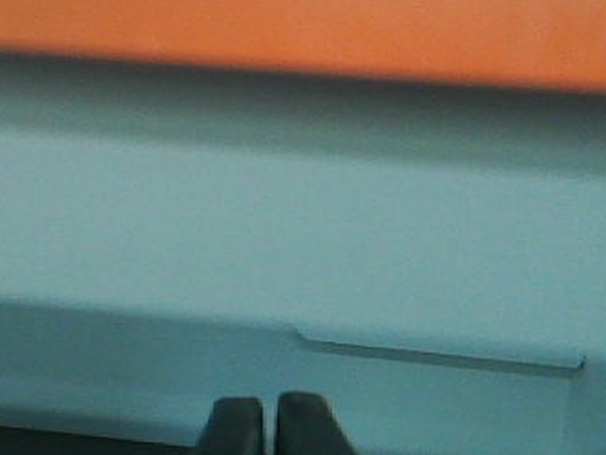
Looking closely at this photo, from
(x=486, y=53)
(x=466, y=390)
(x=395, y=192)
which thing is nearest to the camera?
(x=486, y=53)

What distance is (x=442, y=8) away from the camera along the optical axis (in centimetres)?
19.0

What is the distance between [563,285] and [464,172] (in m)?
0.04

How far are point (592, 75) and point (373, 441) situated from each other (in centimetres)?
72.2

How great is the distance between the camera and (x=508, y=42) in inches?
7.48

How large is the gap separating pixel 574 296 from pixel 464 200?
0.04 meters

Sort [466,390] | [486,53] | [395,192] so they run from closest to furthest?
[486,53]
[395,192]
[466,390]

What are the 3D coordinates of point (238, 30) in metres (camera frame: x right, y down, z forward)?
(-0.014, -0.043, 0.194)

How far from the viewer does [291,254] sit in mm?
223

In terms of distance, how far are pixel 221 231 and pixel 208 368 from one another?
67.3cm

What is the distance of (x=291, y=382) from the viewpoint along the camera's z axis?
2.850ft

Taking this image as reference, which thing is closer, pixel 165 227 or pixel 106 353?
pixel 165 227

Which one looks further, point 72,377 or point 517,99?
point 72,377

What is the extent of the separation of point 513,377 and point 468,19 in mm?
702

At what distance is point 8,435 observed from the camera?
2.856ft

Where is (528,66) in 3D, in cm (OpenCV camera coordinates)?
(4.7, -3.4, 19.1)

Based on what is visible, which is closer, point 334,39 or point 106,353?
point 334,39

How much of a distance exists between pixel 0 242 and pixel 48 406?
2.362 feet

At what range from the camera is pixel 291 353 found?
0.87 m

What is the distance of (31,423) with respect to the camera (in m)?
0.90

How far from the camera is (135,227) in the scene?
0.736 ft

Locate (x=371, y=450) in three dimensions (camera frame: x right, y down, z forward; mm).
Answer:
(67, 215, 872)

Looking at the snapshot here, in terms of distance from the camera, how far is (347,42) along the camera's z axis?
193 mm
